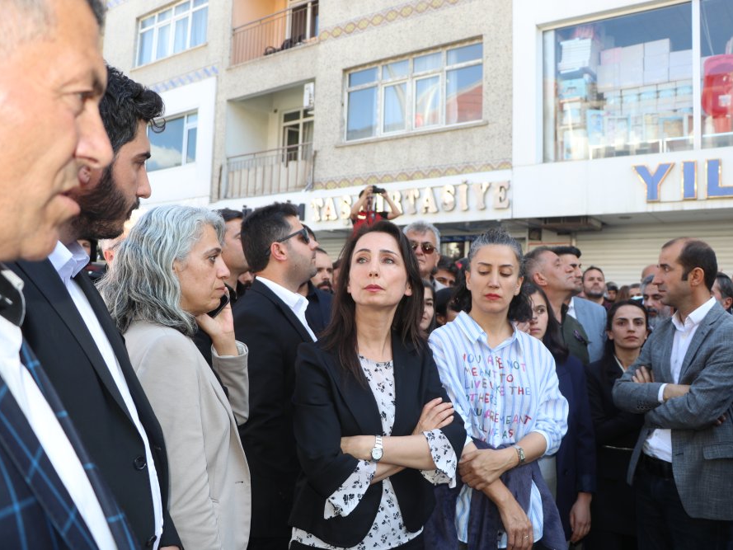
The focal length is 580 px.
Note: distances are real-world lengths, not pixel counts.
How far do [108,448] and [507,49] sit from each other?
11262 millimetres

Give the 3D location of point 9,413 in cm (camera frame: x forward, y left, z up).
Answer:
(77, 47, -18)

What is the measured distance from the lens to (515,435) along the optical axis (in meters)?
2.79

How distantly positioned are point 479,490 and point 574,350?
2.30 meters

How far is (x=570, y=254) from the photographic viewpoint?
503 centimetres

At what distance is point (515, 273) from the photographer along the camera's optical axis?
10.1ft

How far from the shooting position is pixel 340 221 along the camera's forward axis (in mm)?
12848

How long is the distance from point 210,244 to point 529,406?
1714mm

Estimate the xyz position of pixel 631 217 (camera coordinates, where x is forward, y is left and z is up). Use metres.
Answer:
(10.39, -4.80, 1.04)

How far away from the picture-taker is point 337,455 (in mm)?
2161

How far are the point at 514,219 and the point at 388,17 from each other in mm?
5305

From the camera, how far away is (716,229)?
33.0 feet

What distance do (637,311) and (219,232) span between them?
3.25 metres

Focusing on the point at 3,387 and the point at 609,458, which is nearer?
the point at 3,387

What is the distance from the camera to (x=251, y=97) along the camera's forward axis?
1517 centimetres

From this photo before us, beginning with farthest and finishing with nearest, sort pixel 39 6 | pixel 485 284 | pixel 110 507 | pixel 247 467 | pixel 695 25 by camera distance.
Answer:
pixel 695 25, pixel 485 284, pixel 247 467, pixel 110 507, pixel 39 6

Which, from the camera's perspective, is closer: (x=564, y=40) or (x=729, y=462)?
(x=729, y=462)

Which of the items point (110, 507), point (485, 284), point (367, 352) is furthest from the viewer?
point (485, 284)

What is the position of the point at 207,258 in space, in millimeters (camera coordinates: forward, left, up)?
(2256, 622, 65)

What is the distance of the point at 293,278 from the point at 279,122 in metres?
13.4

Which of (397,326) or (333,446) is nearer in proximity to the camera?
(333,446)

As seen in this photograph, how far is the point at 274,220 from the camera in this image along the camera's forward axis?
3.44 m

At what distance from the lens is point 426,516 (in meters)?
2.38
